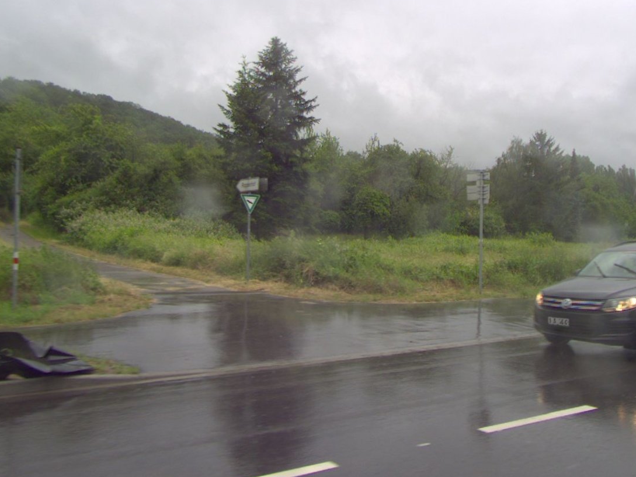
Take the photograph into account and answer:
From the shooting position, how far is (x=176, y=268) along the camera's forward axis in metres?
20.6

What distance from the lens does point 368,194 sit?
2269 inches

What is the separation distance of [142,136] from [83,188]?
905cm

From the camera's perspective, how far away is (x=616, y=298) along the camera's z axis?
852 cm

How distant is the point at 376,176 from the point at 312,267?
1763 inches

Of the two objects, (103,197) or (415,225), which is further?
(415,225)

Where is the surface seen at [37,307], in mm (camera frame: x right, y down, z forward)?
(-4914, 1159, 10076)

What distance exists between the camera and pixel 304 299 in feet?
44.0

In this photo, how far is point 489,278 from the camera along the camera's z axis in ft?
58.8

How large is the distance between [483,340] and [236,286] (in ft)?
23.9

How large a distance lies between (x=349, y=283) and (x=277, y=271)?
2318 mm

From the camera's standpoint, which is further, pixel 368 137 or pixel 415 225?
pixel 368 137

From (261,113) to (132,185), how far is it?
11568 mm

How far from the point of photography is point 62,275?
1186cm

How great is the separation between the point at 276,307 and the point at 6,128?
61690 mm

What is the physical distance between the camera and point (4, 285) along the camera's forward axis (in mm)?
10643

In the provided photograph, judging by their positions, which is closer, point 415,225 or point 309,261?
point 309,261

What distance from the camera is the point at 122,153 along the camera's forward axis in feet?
167

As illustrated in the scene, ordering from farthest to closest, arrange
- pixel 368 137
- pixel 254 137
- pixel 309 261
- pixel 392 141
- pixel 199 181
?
pixel 368 137
pixel 392 141
pixel 199 181
pixel 254 137
pixel 309 261

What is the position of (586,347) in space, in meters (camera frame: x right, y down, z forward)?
(4.04, 1.58, 8.69)

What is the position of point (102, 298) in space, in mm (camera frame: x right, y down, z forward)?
(-4595, 1214, 12253)

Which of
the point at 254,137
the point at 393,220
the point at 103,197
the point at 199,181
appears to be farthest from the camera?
the point at 393,220

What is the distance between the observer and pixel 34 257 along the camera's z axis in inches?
471
